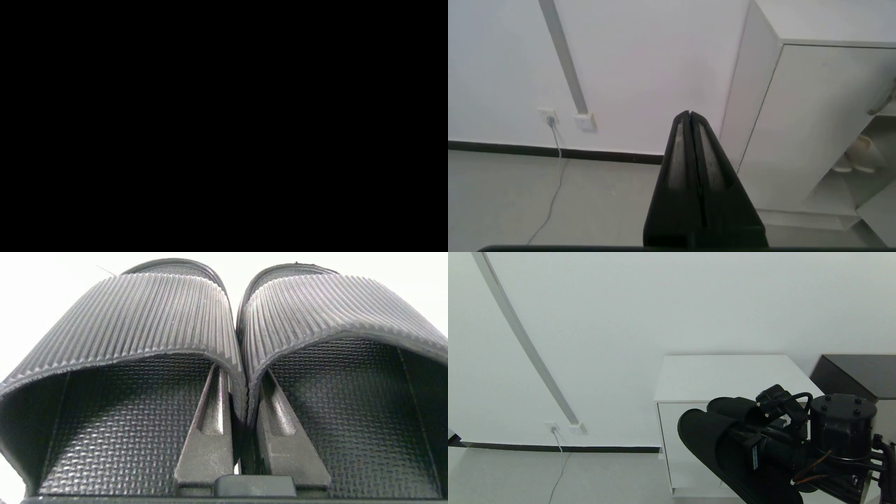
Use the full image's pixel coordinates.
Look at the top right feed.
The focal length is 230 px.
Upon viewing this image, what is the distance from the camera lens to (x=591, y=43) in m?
0.788

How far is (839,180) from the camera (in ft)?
3.312

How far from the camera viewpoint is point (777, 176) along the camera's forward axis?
0.741 meters

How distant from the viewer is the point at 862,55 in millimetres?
443

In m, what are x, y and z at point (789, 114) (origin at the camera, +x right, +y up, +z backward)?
(0.286, 0.035, -0.556)

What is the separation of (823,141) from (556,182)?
113.2 cm

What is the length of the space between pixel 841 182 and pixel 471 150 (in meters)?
1.866

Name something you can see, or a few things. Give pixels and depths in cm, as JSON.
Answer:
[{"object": "cabinet door", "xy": [812, 126], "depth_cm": 57.8}]

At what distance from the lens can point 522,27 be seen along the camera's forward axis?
769mm

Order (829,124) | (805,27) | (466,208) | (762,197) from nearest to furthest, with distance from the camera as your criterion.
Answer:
(805,27) < (829,124) < (762,197) < (466,208)

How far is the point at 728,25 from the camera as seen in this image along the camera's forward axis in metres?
0.715

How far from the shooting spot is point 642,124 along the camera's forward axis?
3.397ft

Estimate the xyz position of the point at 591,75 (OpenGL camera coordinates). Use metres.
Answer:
(-0.306, 0.207, -0.877)

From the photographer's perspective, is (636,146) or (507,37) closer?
(507,37)

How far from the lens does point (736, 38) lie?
744mm

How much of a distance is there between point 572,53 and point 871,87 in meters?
0.865

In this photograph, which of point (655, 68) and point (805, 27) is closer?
point (805, 27)

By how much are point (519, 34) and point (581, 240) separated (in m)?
0.827
